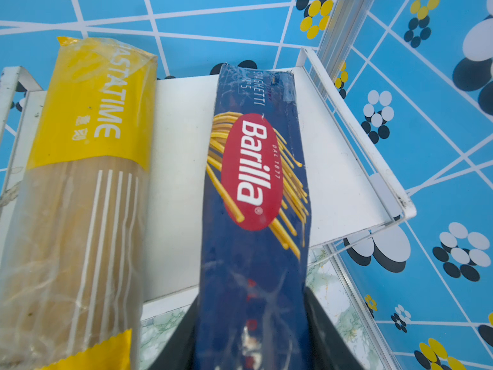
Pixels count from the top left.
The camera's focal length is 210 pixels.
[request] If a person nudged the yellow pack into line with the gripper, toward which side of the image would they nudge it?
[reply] right
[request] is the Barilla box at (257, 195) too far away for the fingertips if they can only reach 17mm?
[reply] Yes.
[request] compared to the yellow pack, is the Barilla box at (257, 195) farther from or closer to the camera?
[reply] closer
